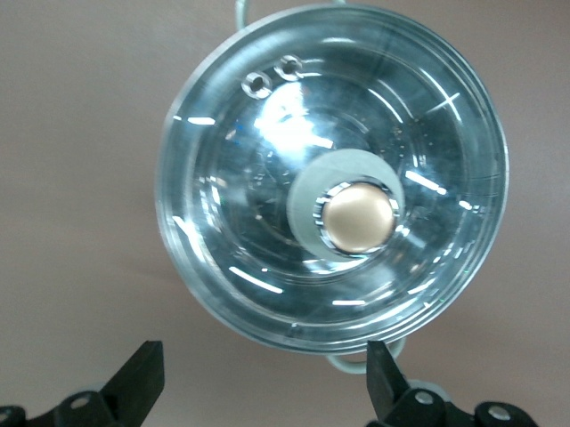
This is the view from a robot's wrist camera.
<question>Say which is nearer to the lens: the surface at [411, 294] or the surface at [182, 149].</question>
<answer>the surface at [182, 149]</answer>
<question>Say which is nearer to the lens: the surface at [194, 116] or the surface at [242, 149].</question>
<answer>the surface at [194, 116]</answer>
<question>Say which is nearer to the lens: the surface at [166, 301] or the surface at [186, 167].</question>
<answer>the surface at [186, 167]</answer>
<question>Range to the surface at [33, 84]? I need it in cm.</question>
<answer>32.3 centimetres</answer>
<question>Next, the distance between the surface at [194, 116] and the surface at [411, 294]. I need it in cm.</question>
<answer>21.1 centimetres</answer>
